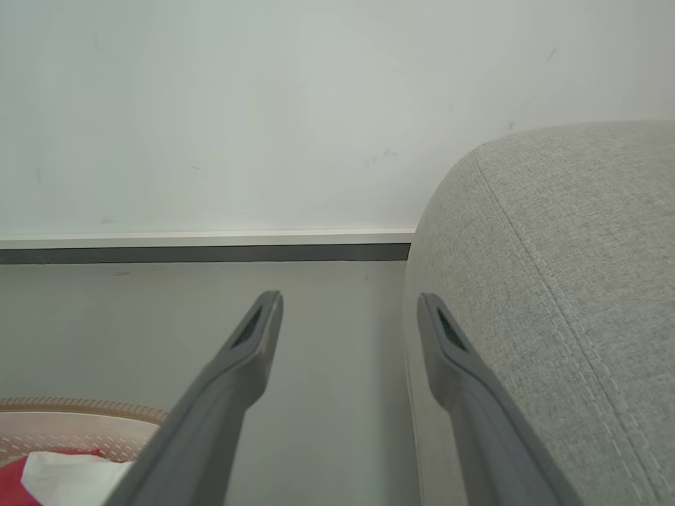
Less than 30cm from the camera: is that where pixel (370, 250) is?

no

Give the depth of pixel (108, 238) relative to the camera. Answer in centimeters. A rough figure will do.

65cm.

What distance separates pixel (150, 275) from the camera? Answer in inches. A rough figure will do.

Looks like 26in.

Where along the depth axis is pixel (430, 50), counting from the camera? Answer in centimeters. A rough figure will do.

Around 45cm.

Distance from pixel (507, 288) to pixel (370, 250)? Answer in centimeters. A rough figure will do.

Just about 48cm.

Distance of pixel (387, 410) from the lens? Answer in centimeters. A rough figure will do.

That's 44cm.

